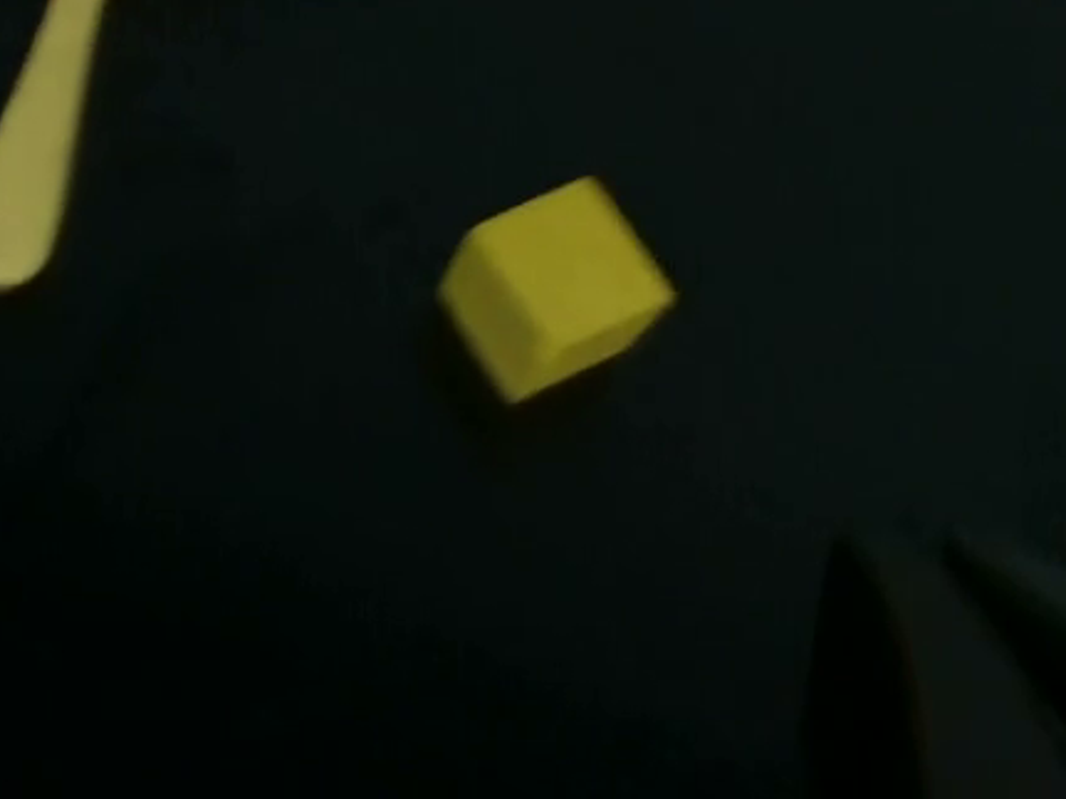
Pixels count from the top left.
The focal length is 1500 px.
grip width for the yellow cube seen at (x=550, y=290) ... 1.9 in
